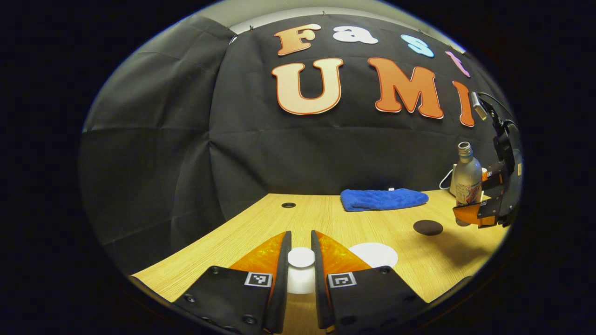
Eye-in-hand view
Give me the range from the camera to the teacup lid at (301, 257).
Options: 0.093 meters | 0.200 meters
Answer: 0.093 meters
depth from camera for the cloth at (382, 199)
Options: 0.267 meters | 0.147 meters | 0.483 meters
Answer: 0.483 meters
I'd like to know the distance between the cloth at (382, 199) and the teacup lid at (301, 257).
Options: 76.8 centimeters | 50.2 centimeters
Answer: 50.2 centimeters
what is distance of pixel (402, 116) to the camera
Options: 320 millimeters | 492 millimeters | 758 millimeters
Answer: 492 millimeters
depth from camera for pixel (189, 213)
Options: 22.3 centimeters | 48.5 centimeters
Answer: 48.5 centimeters
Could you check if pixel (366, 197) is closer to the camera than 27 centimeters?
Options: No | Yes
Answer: No
